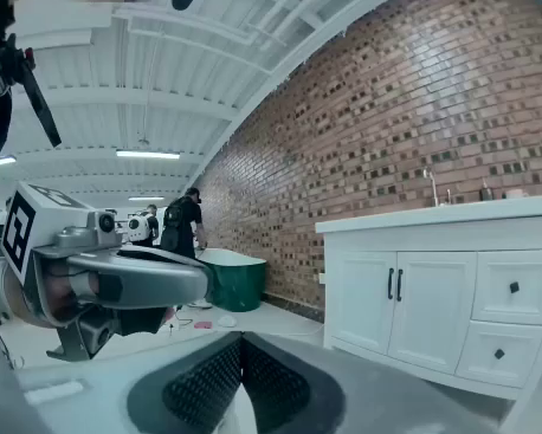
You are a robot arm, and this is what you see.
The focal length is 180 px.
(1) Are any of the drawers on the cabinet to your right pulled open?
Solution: No, they're closed.
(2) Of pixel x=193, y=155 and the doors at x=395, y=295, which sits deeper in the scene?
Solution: pixel x=193, y=155
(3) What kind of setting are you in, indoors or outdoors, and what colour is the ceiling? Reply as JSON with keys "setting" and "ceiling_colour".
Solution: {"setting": "indoors", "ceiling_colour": "white"}
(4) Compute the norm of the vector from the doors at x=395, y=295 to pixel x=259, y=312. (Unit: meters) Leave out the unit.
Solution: 1.44
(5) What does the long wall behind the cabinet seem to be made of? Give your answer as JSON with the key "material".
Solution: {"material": "brick"}
